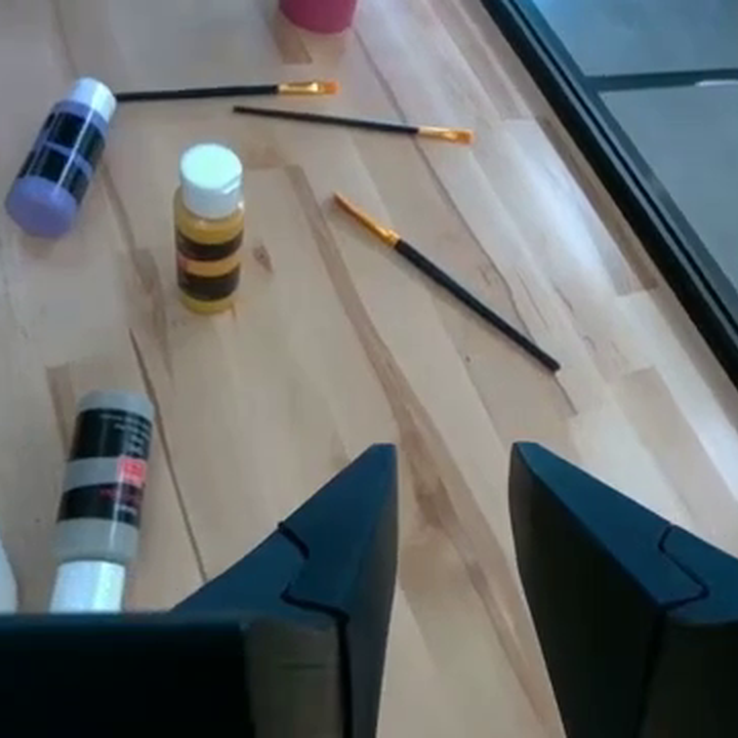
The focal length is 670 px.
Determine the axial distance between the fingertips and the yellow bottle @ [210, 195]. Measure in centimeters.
20.8 cm
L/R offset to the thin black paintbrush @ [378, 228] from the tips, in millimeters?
29 mm to the left
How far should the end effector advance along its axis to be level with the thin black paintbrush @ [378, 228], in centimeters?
33.4 cm
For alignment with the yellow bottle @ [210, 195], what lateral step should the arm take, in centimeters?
9.8 cm to the left
